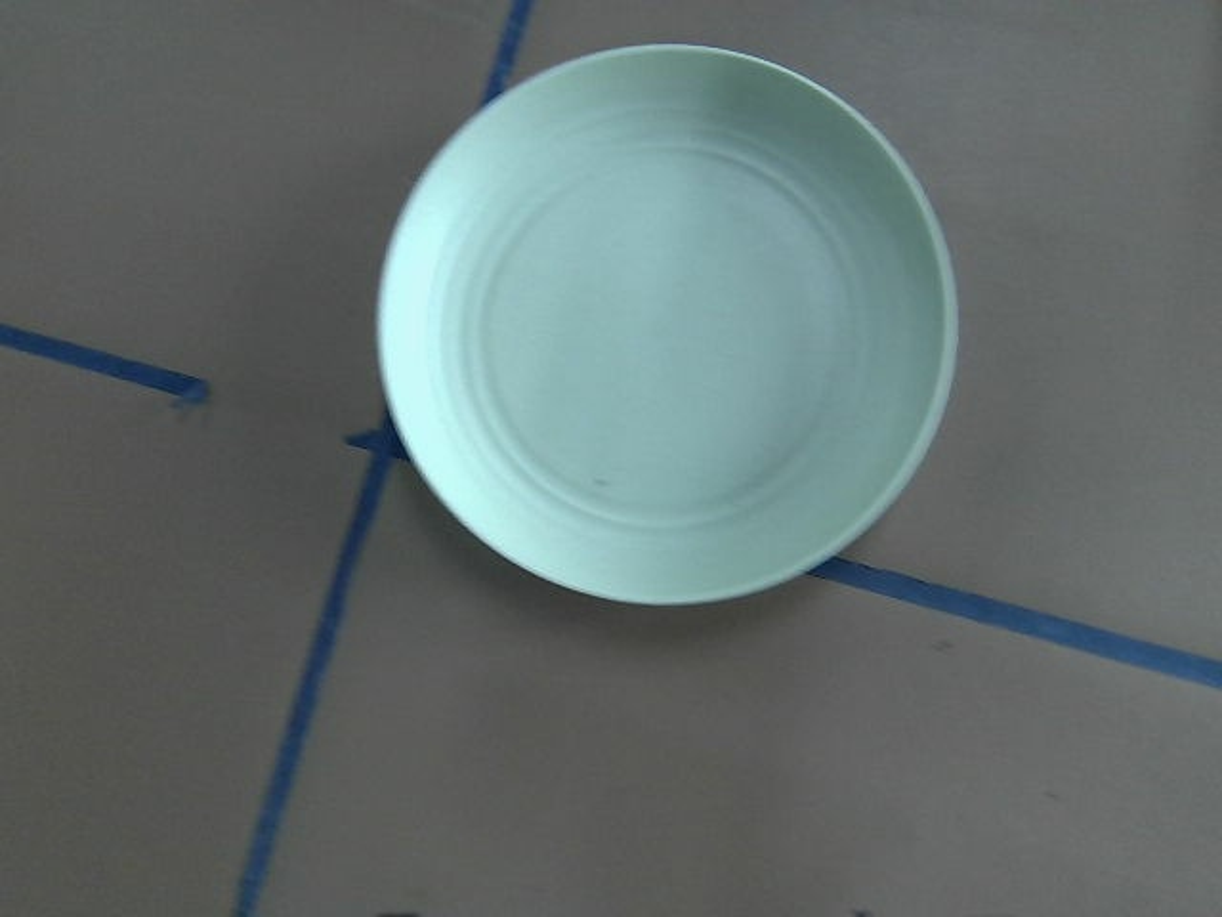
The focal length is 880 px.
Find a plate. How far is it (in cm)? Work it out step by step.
Position in the image: (669, 304)
Endpoints: (379, 324), (955, 324)
Size in the image = 955 - 379 = 576 px
True size ≈ 22.9 cm
Distance = focal length × true size / size in the image = 880 × 22.9 / 576 = 35.0 cm
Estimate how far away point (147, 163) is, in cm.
43.1
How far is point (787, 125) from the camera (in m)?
0.369
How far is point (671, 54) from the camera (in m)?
0.367
